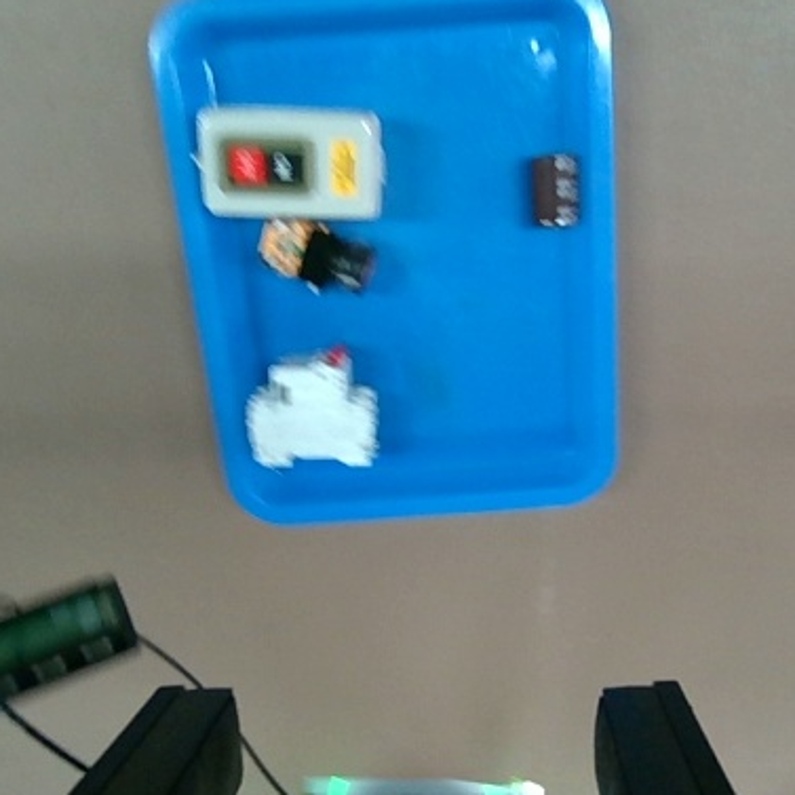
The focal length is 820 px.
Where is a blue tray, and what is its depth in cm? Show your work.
Location: (479, 327)
Edges: (186, 261), (613, 235)
Size in pixels = √((613 − 186)² + (261 − 235)²) = 428 px
Real size ≈ 26.3 cm
Distance from the camera = focal length × real size / size in pixels = 820 × 26.3 / 428 = 50.4 cm
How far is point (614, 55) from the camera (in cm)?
49.0
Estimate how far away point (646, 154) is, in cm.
51.1
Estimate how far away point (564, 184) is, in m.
0.492
